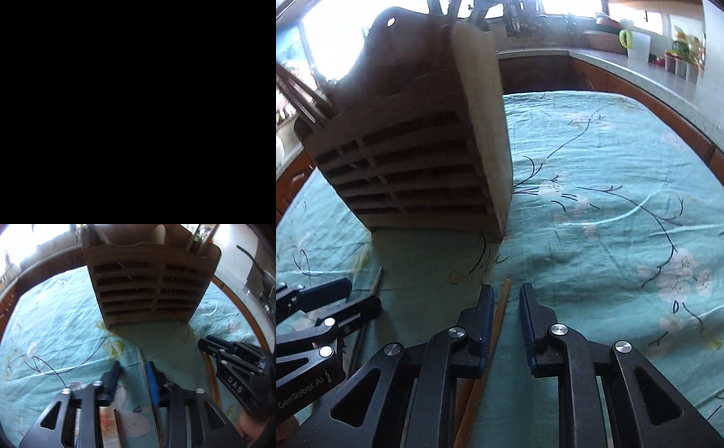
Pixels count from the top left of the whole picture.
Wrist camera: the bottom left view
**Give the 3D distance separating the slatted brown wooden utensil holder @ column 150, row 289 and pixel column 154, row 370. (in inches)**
Around 3.4 in.

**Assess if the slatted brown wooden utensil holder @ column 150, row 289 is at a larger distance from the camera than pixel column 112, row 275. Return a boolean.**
True

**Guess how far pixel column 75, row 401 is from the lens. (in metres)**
It's about 0.062 m away.

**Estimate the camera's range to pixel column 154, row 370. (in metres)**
About 0.102 m.

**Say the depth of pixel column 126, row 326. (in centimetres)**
Roughly 15.6 cm.

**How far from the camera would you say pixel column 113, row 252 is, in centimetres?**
Looks like 6.7 cm.

